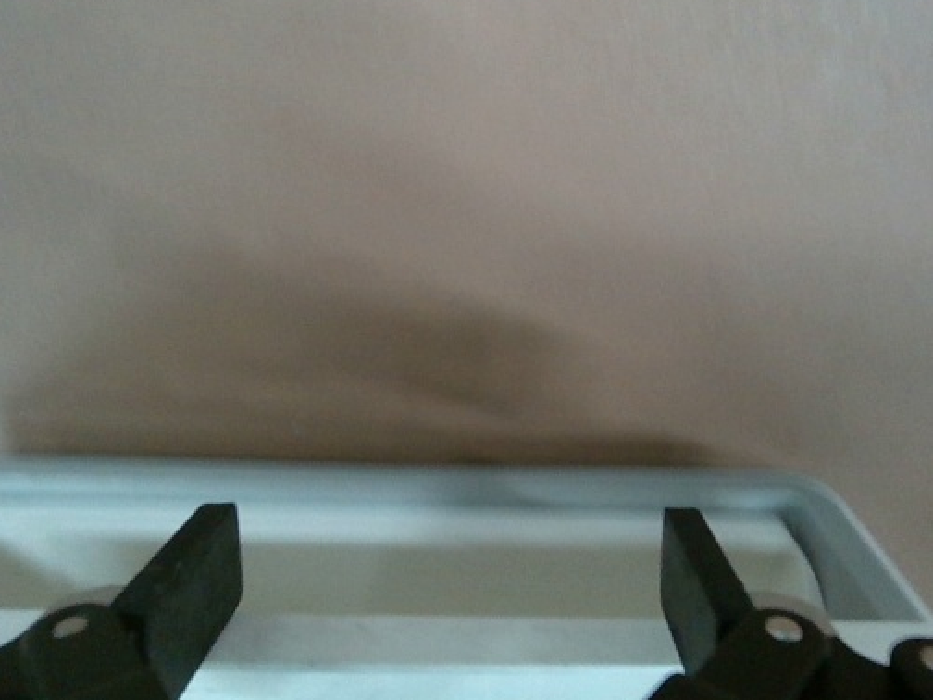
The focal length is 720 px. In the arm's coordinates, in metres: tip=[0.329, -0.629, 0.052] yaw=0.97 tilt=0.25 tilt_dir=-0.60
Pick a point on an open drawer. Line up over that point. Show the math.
Open drawer: pixel (456, 493)
Where the gripper would land: (462, 414)
Gap right in the image ~ -0.001 m
Gap up in the image ~ -0.018 m
Image right, in the arm's axes = (cos(yaw), sin(yaw)) = (cos(0.97), sin(0.97)) = (0.565, 0.825)
Image up, in the arm's axes = (-sin(yaw), cos(yaw)) = (-0.825, 0.565)
Move = gap right * image right + gap up * image up = -0.001 * (0.565, 0.825) + (-0.018) * (-0.825, 0.565) = (0.014, -0.011) m
Goal = tip + move = (0.329, -0.629) + (0.014, -0.011) = (0.343, -0.640) m
Distance to move = sqrt(0.014**2 + (-0.011)**2) = 0.018 m
Lined up to begin with (within 0.02 m)? 0.018 < 0.02, so yes
